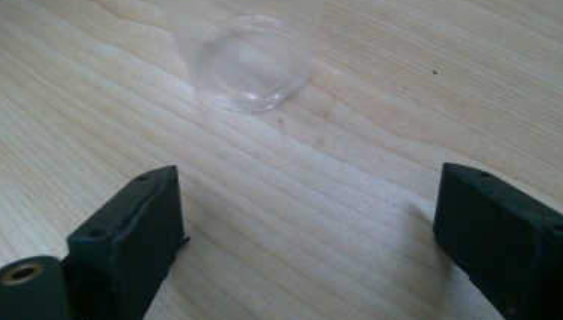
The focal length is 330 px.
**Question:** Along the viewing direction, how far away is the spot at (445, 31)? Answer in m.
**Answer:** around 0.148 m

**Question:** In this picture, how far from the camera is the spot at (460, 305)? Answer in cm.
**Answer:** around 9.3 cm

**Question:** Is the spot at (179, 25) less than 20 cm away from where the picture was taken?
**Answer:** yes

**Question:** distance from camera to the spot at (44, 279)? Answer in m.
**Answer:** around 0.053 m

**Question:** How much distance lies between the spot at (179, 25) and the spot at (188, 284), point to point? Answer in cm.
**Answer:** around 7.6 cm

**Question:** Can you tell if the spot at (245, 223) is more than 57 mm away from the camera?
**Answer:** yes

